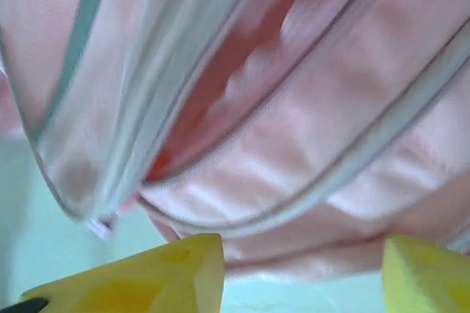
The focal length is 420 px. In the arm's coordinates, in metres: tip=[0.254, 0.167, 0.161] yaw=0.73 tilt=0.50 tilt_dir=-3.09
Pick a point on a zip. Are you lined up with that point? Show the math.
Zip: pixel (418, 109)
Going straight down, the gripper lands at: (370, 175)
Error right in the picture ≈ 0.016 m
Error up in the picture ≈ 0.026 m
Picture right, in the arm's axes = (cos(yaw), sin(yaw)) = (cos(0.73), sin(0.73)) = (0.745, 0.667)
Picture up, in the arm's axes = (-sin(yaw), cos(yaw)) = (-0.667, 0.745)
Move = error right × picture right + error up × picture up = 0.016 × (0.745, 0.667) + 0.026 × (-0.667, 0.745) = (-0.005, 0.030) m
Target = tip + move = (0.254, 0.167) + (-0.005, 0.030) = (0.249, 0.197) m
Length of the move = √((-0.005)² + 0.030²) = 0.030 m
Lined up (within 0.02 m)? 0.030 ≥ 0.02, so no
